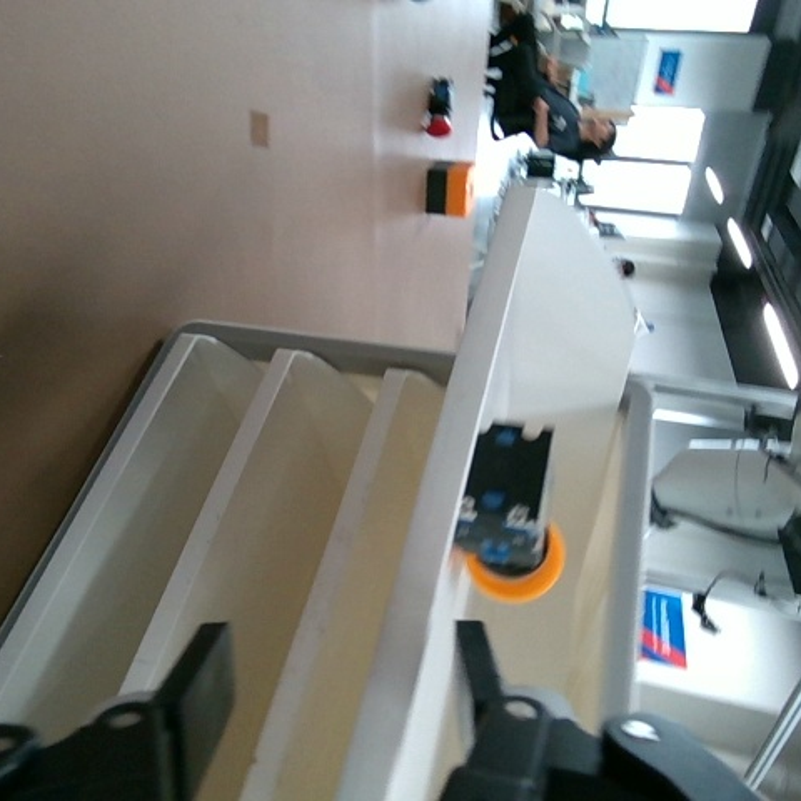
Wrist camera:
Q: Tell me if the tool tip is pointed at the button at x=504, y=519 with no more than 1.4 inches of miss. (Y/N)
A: N
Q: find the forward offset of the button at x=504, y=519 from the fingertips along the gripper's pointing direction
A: The approach-axis offset between the TCP and the button at x=504, y=519 is 2.4 inches.
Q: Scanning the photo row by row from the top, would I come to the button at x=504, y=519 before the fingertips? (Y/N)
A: Y.
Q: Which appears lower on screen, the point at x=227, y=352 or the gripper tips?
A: The gripper tips are lower in the frame.
